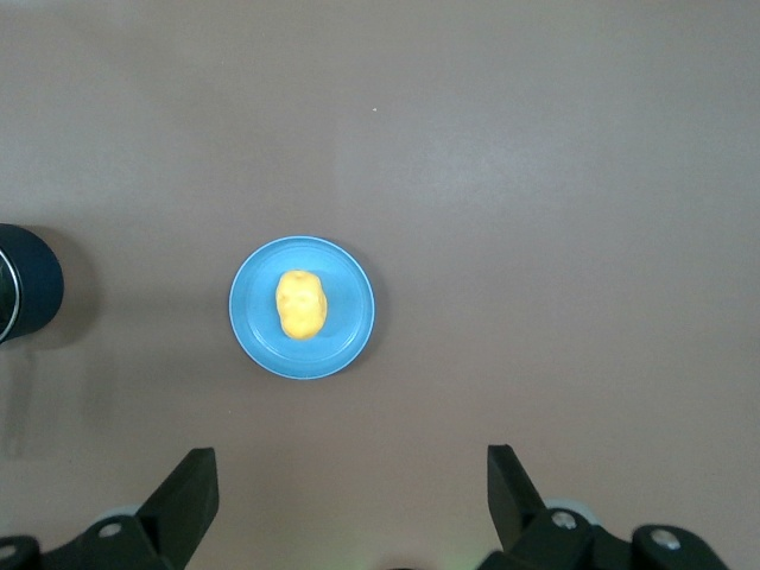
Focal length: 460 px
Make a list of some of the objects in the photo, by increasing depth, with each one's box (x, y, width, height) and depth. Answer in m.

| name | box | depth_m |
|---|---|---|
| yellow potato | [276, 270, 52, 70] | 0.580 |
| dark blue cup | [0, 223, 64, 120] | 0.580 |
| blue plate | [229, 236, 146, 144] | 0.634 |

